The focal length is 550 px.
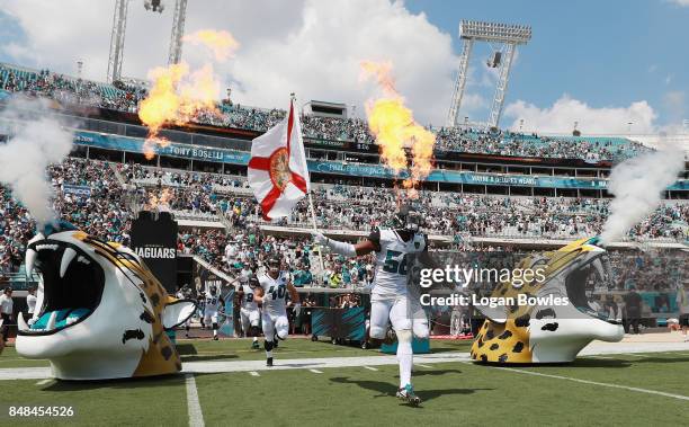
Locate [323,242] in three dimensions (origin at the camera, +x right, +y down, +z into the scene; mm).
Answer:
(-246, 346, 6535)

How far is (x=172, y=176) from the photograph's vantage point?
4256 cm

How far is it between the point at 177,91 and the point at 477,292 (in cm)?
1645

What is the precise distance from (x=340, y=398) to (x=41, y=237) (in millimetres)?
4199

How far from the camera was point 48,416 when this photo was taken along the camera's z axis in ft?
17.4

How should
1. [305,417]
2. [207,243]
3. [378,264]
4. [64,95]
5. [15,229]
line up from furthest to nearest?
1. [64,95]
2. [207,243]
3. [15,229]
4. [378,264]
5. [305,417]

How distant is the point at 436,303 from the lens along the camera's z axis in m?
18.6

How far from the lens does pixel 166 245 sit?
11.3 metres

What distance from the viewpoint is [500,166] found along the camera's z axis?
2354 inches

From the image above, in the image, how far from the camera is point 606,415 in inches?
203

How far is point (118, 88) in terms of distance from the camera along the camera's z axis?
50906 millimetres

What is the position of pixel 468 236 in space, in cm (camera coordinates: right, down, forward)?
(987, 179, 4391)

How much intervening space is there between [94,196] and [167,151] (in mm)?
13570

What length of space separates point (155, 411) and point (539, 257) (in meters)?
6.65

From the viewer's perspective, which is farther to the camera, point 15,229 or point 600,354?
point 15,229

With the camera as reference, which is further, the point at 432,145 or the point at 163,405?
the point at 432,145

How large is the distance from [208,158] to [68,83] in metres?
13.1

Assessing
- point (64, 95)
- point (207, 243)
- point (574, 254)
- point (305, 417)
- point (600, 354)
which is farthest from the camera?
point (64, 95)

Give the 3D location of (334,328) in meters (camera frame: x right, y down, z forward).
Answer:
(-0.27, 3.28, 15.83)

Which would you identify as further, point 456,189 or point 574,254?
point 456,189

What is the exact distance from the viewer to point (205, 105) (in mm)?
51719

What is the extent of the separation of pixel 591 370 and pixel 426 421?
4.80 metres

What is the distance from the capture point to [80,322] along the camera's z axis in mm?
6906
